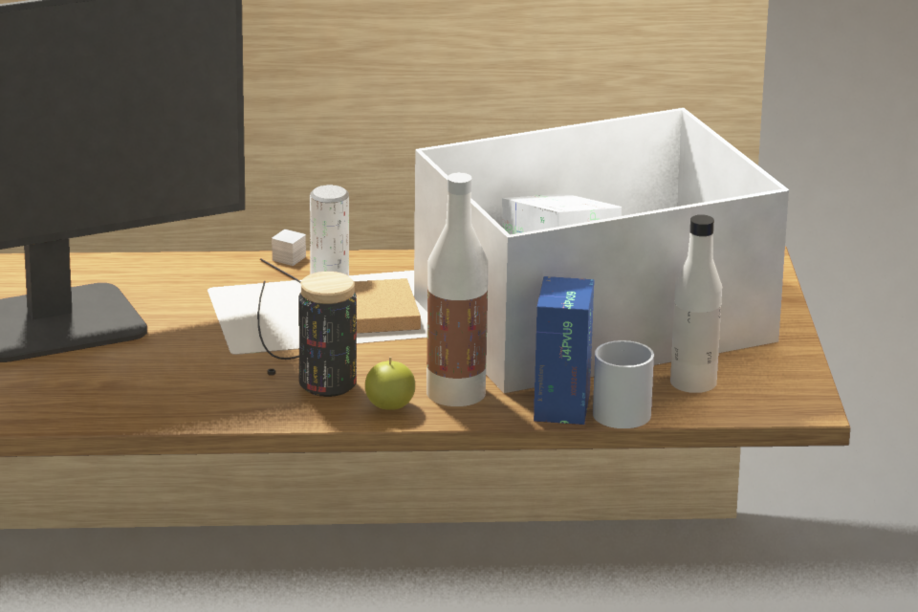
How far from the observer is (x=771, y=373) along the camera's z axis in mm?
4099

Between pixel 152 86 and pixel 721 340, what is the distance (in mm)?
817

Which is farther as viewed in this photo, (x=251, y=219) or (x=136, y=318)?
(x=251, y=219)

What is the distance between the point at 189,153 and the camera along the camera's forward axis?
4.17 meters

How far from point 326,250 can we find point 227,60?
1.022 ft

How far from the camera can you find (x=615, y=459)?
4.99m

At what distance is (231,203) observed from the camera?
4.22 m

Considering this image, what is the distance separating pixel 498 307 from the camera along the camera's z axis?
13.135 feet

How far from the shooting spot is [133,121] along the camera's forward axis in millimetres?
4113

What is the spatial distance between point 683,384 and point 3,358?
2.894 ft

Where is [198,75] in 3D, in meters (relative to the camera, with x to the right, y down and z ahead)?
(-0.342, -0.303, 4.123)

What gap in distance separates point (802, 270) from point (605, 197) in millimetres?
1623

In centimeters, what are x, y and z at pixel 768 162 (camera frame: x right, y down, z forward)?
(62.4, -29.0, 635.0)

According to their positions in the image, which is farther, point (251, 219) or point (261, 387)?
point (251, 219)

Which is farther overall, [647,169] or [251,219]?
[251,219]

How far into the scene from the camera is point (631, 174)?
170.64 inches

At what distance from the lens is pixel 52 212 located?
4.12m
